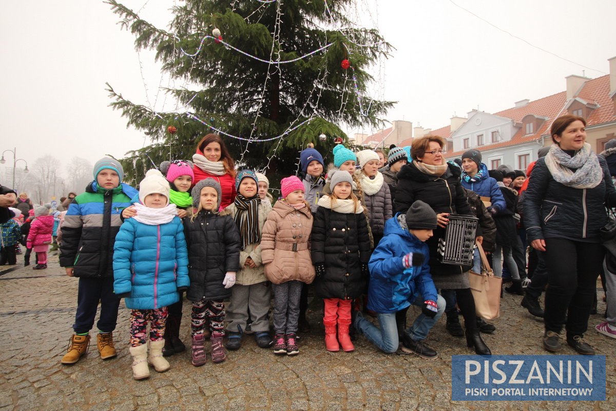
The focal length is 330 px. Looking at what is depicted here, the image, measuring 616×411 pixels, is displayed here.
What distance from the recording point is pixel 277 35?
5.71 meters

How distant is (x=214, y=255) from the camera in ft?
11.5

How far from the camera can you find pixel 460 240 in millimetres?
3189

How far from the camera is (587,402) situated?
262cm

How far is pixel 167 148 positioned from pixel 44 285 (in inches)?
183

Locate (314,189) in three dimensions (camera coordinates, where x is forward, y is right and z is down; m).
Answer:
(4.52, 0.10, -0.22)

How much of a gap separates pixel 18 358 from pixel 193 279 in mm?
2098

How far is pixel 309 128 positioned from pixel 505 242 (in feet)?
12.6

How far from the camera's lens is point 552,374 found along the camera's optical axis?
3.02 meters

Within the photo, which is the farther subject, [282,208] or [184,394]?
[282,208]

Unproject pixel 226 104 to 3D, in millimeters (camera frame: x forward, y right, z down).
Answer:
(6312, -1574, -1939)

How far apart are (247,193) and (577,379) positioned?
3.70 metres

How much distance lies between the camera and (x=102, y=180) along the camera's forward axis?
3.42 meters

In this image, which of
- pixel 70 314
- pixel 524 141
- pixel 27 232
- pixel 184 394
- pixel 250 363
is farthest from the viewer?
pixel 524 141

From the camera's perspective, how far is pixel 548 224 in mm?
3502

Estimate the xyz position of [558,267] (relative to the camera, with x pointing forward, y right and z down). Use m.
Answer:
(3.38, 2.58, 0.64)

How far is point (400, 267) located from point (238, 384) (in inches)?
71.2

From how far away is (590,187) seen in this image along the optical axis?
3.34m

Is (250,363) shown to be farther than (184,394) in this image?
Yes

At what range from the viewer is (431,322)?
3.43m

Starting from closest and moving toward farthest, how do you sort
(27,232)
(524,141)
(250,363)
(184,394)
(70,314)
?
(184,394) → (250,363) → (70,314) → (27,232) → (524,141)

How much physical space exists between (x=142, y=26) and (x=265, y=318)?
5.17 meters
